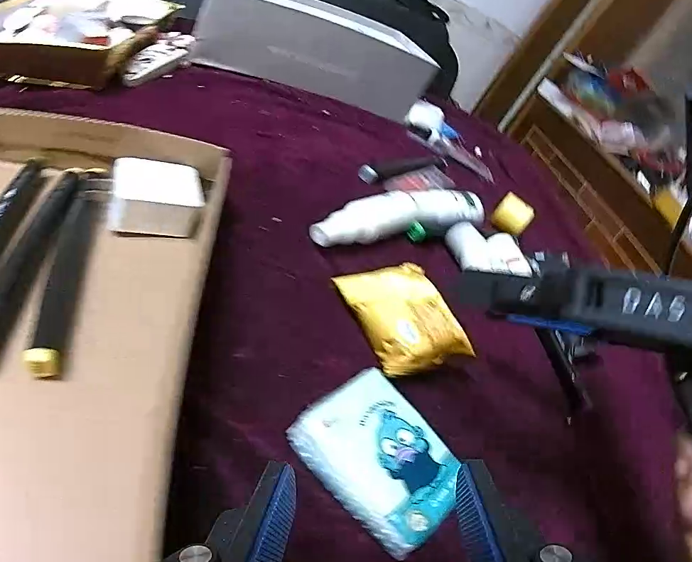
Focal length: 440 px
| sensor-to-white charger block at pixel (155, 202) distance (cm) | 21.8 |
| distance from camera to the yellow cap at pixel (514, 212) (cm) | 42.5 |
| depth at the grey case at pixel (313, 52) (cm) | 45.6 |
